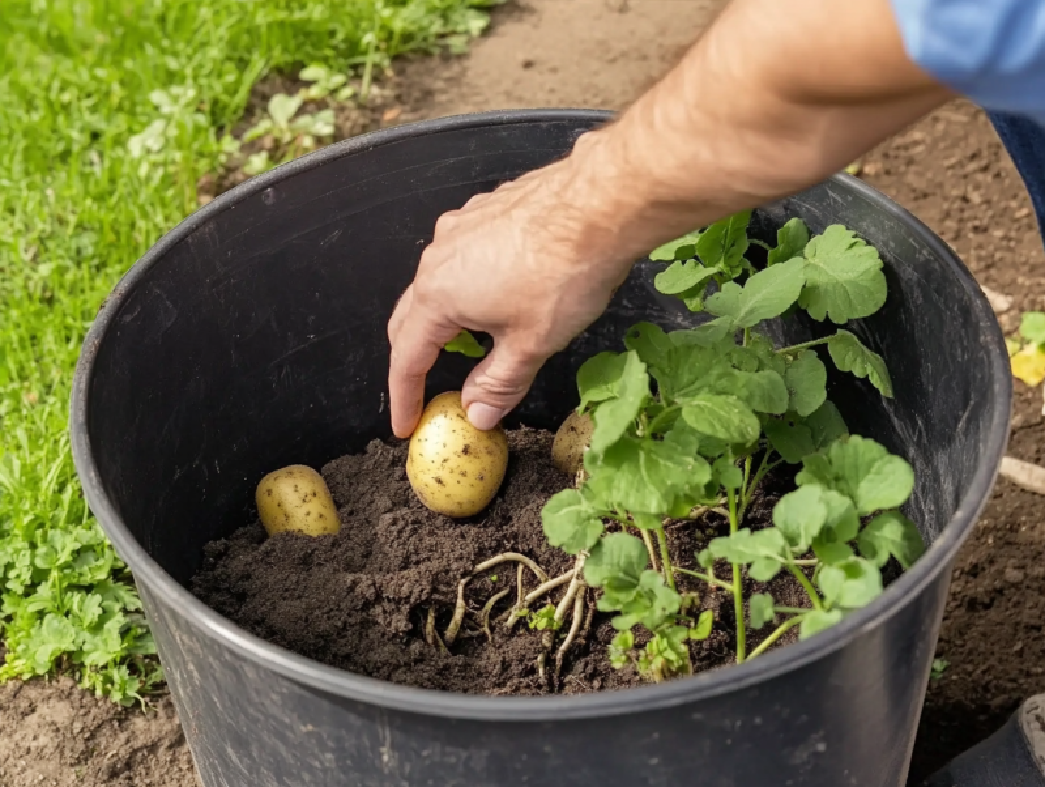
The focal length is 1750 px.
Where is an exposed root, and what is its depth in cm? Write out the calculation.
Pixel: (571, 633)
Edges: (555, 679), (585, 591)
Apparent size = √((585 − 555)² + (679 − 591)²) = 93 px
Actual size ≈ 5.4 cm
Depth = focal length × actual size ÷ apparent size = 1750 × 5.4 ÷ 93 = 101.6 cm
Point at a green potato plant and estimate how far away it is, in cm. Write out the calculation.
Pixel: (730, 447)
Edges: (675, 675), (797, 220)
Apparent size = √((797 − 675)² + (675 − 220)²) = 471 px
Actual size ≈ 24.8 cm
Depth = focal length × actual size ÷ apparent size = 1750 × 24.8 ÷ 471 = 92.1 cm
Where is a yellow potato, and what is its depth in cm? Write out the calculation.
Pixel: (455, 459)
Edges: (439, 395), (469, 515)
Apparent size = √((469 − 439)² + (515 − 395)²) = 124 px
Actual size ≈ 7.7 cm
Depth = focal length × actual size ÷ apparent size = 1750 × 7.7 ÷ 124 = 108.7 cm
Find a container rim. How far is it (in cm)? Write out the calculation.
Pixel: (521, 703)
Edges: (77, 455), (979, 514)
Apparent size = √((979 − 77)² + (514 − 455)²) = 904 px
Actual size ≈ 42.1 cm
Depth = focal length × actual size ÷ apparent size = 1750 × 42.1 ÷ 904 = 81.5 cm
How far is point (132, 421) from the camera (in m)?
1.01
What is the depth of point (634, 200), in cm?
85.2
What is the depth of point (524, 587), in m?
1.09
